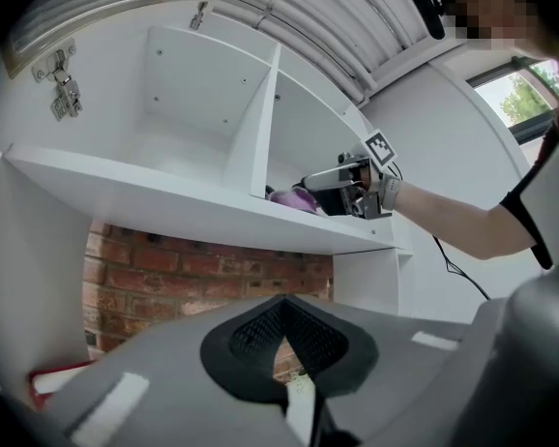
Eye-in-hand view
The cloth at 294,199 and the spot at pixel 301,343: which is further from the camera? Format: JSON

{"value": "cloth at 294,199"}

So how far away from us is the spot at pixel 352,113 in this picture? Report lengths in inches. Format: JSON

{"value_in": 20.5}

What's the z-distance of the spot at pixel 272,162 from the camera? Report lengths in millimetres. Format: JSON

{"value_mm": 474}

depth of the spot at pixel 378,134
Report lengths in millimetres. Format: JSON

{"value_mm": 207}

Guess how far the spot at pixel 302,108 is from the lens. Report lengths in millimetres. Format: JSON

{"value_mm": 308}

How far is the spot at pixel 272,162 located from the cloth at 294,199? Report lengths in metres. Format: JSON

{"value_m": 0.304}

